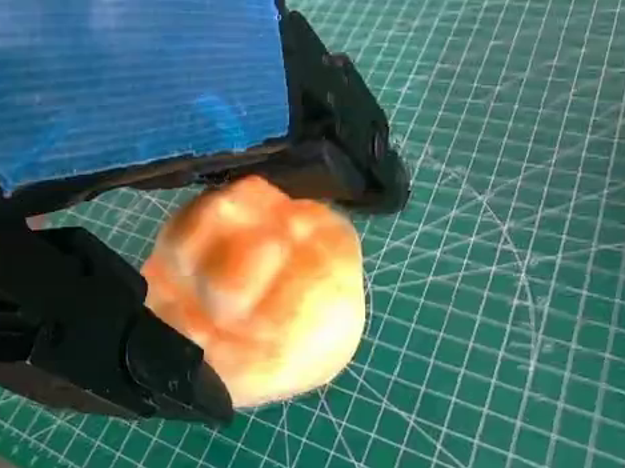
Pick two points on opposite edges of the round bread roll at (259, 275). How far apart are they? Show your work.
True size ≈ 7.0 cm
Edges: (194, 200), (341, 370)
Size in the image = √((341 − 194)² + (370 − 200)²) = 225 px
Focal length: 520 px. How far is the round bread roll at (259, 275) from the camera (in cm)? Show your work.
Depth = focal length × true size ÷ size in the image = 520 × 7.0 ÷ 225 = 16.2 cm
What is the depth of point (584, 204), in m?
0.184
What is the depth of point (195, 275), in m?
0.154
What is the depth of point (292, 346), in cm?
14.8
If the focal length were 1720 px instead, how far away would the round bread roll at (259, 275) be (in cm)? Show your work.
Depth = focal length × true size ÷ size in the image = 1720 × 7.0 ÷ 225 = 53.5 cm
